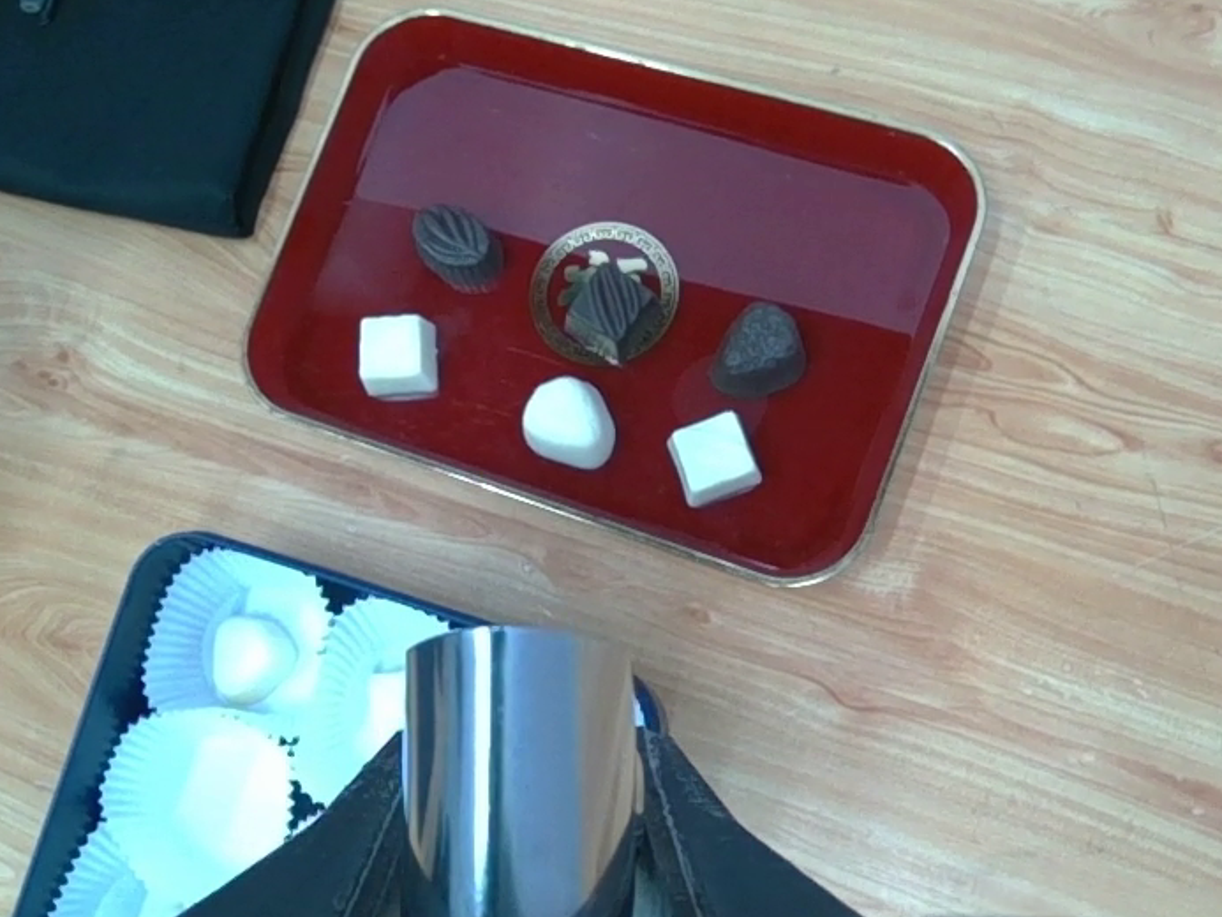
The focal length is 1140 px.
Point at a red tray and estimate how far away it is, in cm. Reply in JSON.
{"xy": [810, 208], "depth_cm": 41.0}
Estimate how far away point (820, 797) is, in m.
0.39
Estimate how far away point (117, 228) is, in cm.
46.3
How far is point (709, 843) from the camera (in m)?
0.10
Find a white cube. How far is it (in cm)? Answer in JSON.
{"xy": [716, 464], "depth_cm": 39.1}
